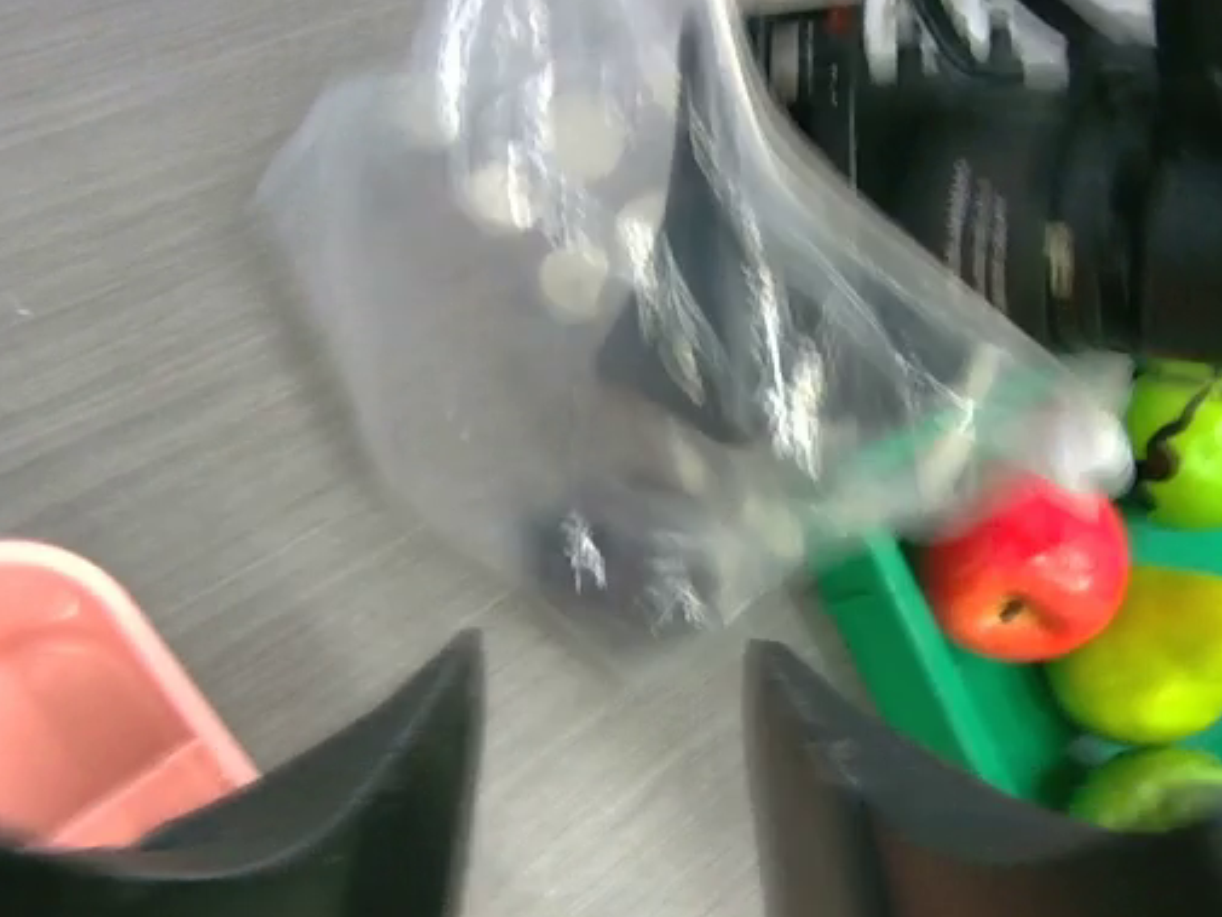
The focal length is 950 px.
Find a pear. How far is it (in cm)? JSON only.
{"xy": [1189, 635], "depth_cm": 35.6}
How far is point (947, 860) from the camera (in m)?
0.060
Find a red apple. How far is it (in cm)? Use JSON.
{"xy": [1027, 584], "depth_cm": 34.0}
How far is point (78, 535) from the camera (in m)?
0.287
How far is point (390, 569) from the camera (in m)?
0.321
